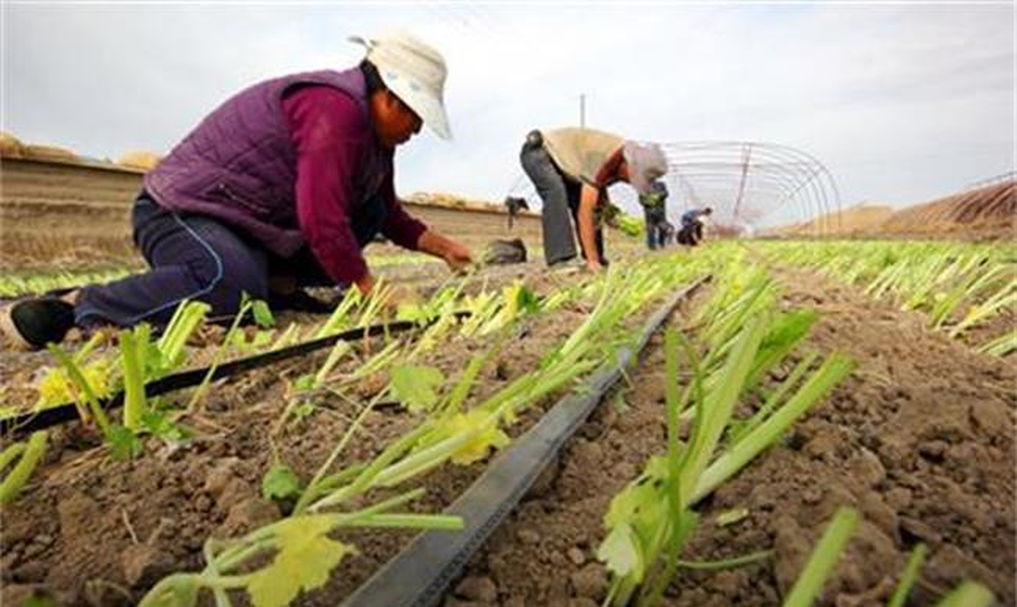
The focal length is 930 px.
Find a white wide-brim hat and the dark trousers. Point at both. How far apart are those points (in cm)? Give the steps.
White wide-brim hat: at (412, 75), depth ≈ 246.6 cm
Dark trousers: at (201, 268), depth ≈ 244.2 cm
Difference in the image plane ≈ 75.5 cm
Depth difference = 246.6 − 244.2 = 2.4 cm
Distance = √(difference in the image plane² + depth difference²) = √(75.5² + 2.4²) = 75.5 cm
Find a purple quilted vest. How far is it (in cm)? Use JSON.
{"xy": [254, 161], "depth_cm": 243.5}
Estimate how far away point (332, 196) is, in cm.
235.6
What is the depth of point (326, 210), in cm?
235.8
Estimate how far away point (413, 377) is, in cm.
121.1
